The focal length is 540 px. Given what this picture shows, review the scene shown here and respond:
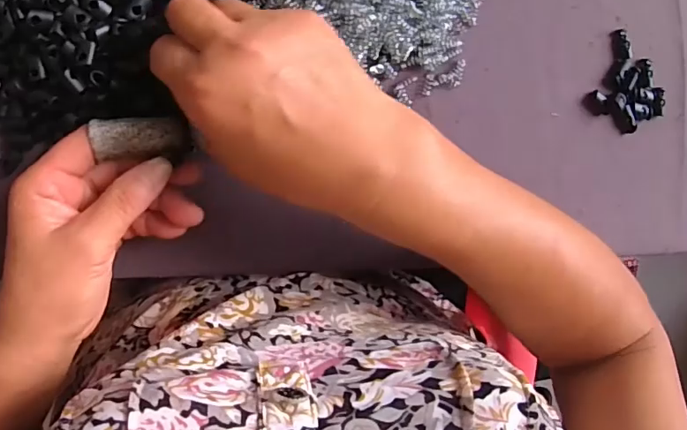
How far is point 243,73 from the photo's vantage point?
0.717 ft

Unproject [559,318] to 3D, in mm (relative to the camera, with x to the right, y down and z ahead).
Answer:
(116, 51, 266)

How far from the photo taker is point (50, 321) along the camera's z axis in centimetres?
22.6

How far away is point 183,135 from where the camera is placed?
0.870 ft

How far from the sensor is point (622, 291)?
0.901 ft

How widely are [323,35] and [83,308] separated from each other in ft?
0.562

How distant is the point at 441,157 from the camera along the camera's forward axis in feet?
0.809

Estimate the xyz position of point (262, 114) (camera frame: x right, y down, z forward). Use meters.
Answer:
(-0.032, -0.041, 0.220)

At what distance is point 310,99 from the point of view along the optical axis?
0.224m

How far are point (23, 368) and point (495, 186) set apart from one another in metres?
0.250

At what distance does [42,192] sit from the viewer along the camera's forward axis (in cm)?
23.1

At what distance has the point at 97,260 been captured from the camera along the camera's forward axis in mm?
234

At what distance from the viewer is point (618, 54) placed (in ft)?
1.140

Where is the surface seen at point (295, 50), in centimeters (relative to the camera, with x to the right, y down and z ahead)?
(-1.8, -7.1, 22.6)
